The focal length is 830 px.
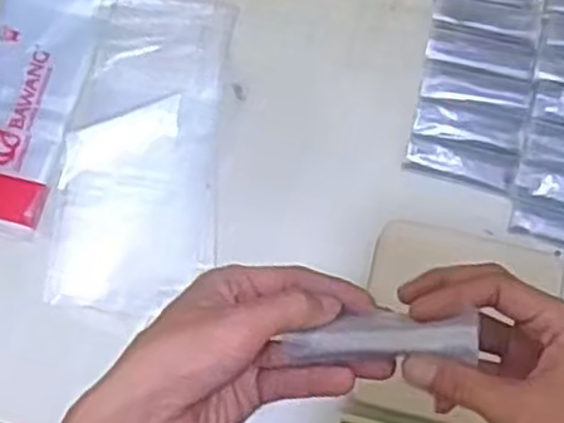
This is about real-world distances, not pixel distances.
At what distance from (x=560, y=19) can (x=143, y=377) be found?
1.777 feet

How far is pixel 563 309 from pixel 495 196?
31.9 centimetres

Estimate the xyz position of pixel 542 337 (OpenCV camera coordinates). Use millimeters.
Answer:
(128, 62, 411)

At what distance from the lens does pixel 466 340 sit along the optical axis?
16.37 inches

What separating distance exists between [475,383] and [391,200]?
15.48 inches

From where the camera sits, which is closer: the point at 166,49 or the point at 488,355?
the point at 488,355

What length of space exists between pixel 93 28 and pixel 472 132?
1.200 ft

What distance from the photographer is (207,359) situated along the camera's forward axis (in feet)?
1.307

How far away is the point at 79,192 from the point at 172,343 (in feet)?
1.210

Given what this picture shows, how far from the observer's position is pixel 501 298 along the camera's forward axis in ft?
1.386

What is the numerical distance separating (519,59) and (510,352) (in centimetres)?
38.8

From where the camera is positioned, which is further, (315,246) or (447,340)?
(315,246)

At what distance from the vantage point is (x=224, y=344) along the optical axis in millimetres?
402

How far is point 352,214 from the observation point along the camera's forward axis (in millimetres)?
779

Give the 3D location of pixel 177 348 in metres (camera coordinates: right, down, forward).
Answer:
(-0.050, 0.065, 0.403)

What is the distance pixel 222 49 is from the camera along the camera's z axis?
77.4 centimetres

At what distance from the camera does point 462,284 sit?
432mm

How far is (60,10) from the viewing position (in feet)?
2.578

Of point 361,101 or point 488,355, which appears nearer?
point 488,355

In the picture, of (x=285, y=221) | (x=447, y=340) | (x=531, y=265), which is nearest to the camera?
(x=447, y=340)

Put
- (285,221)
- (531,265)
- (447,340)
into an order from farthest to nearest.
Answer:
(285,221) → (531,265) → (447,340)

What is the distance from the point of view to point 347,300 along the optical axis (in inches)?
17.57

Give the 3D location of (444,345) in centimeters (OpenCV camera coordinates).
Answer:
(8.1, 6.7, 41.9)
